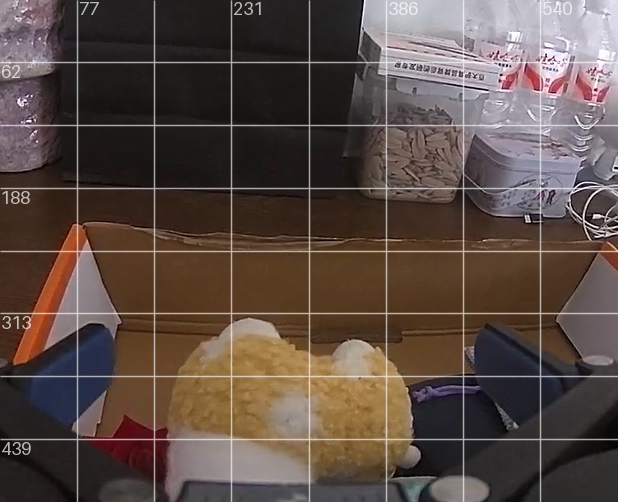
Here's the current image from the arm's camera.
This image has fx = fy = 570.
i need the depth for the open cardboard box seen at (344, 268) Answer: approximately 32.3 cm
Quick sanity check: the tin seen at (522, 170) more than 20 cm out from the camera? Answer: yes
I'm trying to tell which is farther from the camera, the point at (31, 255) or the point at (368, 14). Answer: the point at (368, 14)
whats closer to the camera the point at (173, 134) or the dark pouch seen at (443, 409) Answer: the dark pouch seen at (443, 409)
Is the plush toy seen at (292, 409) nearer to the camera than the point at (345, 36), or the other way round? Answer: the plush toy seen at (292, 409)
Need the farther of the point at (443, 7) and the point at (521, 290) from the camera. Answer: the point at (443, 7)
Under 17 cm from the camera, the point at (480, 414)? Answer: no
